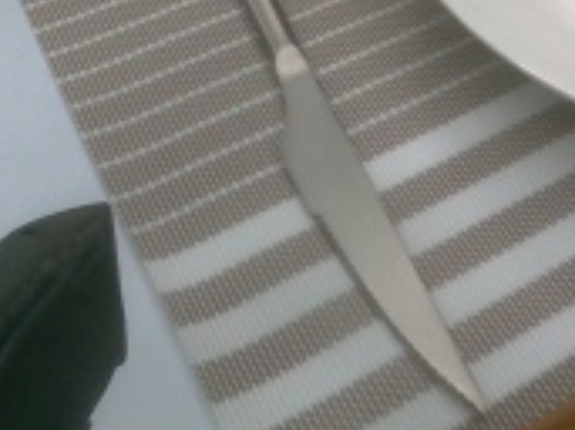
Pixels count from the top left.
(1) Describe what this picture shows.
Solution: A silver knife lies on a brown and white striped woven placemat, with part of a white plate at the upper right and a dark object at the lower left.
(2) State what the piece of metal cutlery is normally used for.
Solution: Cutting food
(3) how much further is the silver knife at column 314, row 125 than the spot at pixel column 294, row 334 from the cam
(in millimetres) Format: JSON
Solution: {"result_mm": 30}
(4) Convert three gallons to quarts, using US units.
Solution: Three US gallons equal 12 quarts.
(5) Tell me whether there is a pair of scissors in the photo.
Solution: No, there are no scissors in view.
